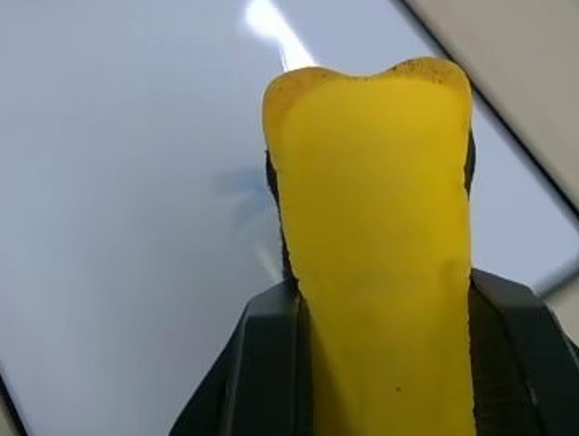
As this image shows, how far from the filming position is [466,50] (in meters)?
0.246

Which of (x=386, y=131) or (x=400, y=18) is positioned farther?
(x=400, y=18)

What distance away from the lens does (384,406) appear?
8.6 cm

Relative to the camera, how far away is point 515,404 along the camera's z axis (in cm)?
7.0

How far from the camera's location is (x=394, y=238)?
3.48 inches

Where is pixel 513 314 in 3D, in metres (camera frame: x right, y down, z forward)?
(0.028, 0.012, 0.079)

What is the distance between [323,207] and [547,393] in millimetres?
39

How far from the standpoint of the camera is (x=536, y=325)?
0.252 ft

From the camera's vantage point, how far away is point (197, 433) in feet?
0.223

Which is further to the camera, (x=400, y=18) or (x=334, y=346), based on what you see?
(x=400, y=18)

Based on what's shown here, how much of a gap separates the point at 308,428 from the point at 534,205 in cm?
16.7

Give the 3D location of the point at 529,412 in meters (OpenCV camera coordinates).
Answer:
(0.026, 0.021, 0.066)

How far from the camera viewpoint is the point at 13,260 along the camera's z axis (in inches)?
9.75

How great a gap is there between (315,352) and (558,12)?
218 millimetres

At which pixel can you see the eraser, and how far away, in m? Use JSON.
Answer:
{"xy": [379, 322], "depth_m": 0.088}

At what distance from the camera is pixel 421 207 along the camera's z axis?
8.9 cm

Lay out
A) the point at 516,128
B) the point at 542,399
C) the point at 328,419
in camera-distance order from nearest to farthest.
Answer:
the point at 542,399 < the point at 328,419 < the point at 516,128
